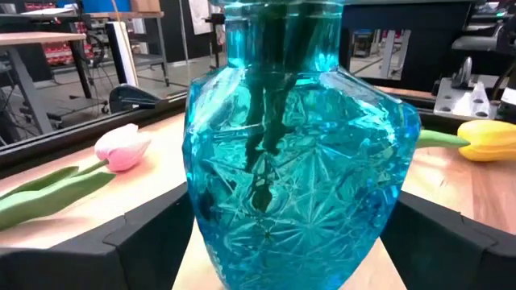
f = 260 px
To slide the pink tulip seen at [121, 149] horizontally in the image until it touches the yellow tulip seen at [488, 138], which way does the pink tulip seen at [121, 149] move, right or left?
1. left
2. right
2.
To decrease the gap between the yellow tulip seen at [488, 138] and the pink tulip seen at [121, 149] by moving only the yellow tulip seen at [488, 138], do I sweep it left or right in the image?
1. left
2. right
1.
